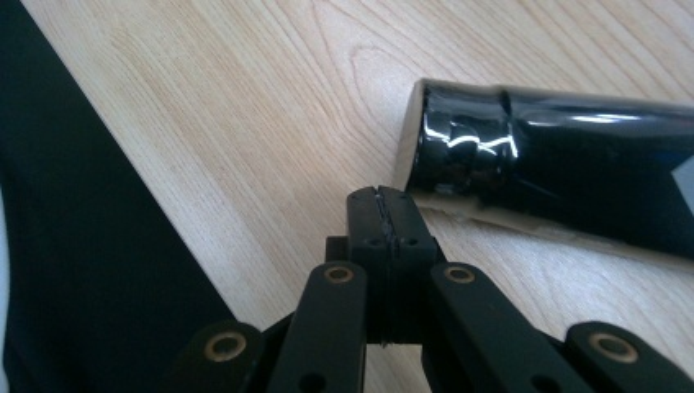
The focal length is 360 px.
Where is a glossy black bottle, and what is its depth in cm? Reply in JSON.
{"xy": [576, 159], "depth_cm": 9.7}
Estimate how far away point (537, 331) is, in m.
0.06
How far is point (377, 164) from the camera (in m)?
0.13
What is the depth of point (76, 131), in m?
0.15
